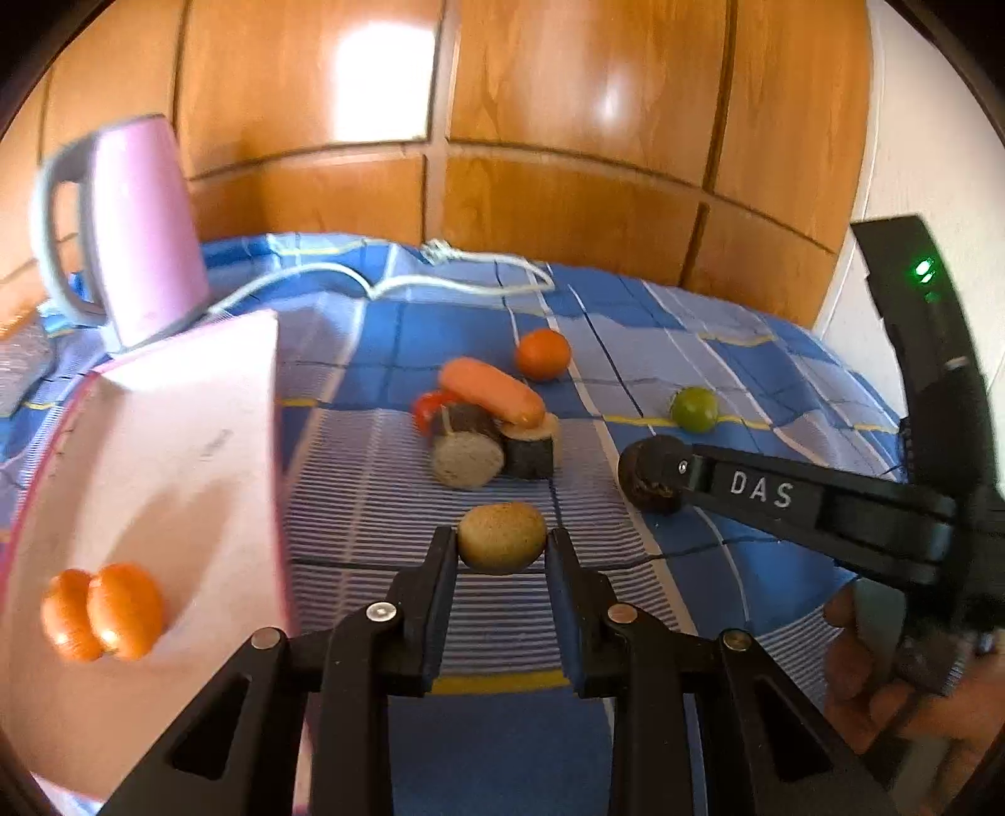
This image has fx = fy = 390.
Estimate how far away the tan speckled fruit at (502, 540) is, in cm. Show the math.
Physical size ≈ 2.2 cm
Opposite edges: (499, 504), (506, 574)
Size in pixels = √((506 - 499)² + (574 - 504)²) = 70 px
Distance = focal length × physical size / size in pixels = 390 × 2.2 / 70 = 12.3 cm
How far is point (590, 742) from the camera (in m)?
0.098
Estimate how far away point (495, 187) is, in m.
0.416
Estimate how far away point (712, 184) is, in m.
0.414
